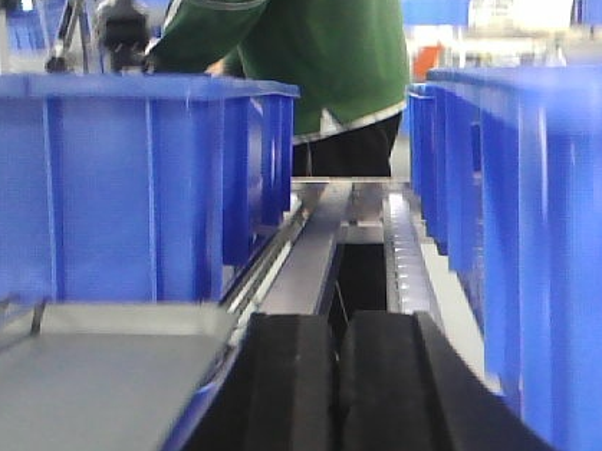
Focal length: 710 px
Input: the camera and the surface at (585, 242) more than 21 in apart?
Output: no
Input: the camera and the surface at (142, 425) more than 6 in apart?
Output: yes
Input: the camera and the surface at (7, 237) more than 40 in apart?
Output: no
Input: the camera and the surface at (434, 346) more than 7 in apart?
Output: no
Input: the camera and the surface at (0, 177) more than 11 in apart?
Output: yes
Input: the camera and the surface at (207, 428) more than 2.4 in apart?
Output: yes
